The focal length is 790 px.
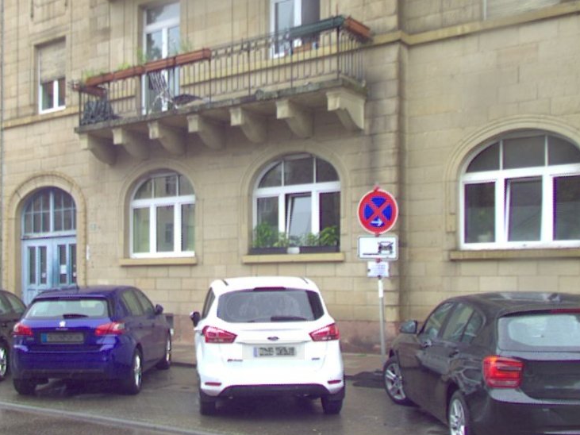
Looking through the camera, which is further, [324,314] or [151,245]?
[151,245]

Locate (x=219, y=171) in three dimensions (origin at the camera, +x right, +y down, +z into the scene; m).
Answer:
(-1.45, -0.92, 16.16)

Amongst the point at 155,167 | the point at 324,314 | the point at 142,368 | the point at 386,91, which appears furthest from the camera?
the point at 155,167

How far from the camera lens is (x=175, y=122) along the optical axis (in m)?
15.9

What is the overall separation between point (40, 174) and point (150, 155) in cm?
399

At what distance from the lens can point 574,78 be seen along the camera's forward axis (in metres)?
13.4

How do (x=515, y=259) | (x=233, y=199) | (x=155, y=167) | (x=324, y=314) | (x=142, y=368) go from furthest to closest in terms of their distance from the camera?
(x=155, y=167) > (x=233, y=199) > (x=515, y=259) > (x=142, y=368) > (x=324, y=314)

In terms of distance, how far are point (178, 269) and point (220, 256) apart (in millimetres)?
1124

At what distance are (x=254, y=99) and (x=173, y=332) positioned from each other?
15.9 ft

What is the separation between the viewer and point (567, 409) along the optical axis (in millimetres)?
6712

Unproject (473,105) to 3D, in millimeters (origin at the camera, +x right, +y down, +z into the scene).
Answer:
(2948, -1792, 14121)

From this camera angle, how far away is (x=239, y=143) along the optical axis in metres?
16.0

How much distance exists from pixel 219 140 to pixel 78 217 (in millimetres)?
4817

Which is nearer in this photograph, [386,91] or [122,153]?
[386,91]

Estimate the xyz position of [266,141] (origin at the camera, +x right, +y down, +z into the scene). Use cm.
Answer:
(-48, -141, 1558)

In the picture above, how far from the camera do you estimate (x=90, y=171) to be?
59.0ft

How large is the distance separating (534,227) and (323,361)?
6.29 meters

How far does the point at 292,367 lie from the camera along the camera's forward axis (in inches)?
344

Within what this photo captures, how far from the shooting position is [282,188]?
1571 centimetres

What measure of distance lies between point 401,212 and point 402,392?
2.43 meters

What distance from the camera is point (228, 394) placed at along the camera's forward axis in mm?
8646

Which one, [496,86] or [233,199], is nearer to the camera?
[496,86]

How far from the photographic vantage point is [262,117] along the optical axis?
1540cm
